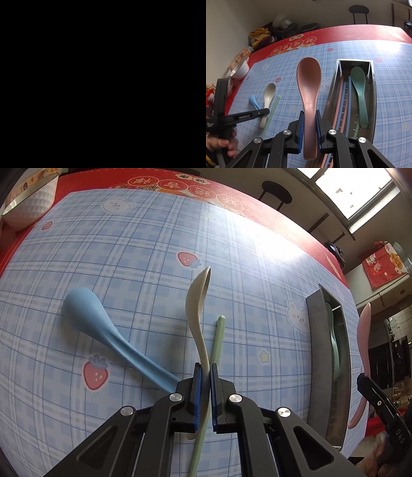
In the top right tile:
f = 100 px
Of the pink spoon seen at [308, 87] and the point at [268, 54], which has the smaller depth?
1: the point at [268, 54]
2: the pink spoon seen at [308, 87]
2: the pink spoon seen at [308, 87]
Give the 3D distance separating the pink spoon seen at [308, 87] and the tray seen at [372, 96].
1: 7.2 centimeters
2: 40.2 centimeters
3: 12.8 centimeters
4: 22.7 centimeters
3: 12.8 centimeters
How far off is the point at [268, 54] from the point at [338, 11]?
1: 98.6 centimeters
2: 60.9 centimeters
1: 98.6 centimeters
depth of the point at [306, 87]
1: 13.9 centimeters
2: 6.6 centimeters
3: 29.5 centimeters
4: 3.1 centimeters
1: 13.9 centimeters
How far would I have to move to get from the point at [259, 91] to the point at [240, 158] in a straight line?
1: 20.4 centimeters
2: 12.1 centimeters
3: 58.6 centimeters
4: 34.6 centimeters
4: 34.6 centimeters
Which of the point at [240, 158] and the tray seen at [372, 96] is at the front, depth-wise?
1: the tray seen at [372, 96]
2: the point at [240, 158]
2: the point at [240, 158]
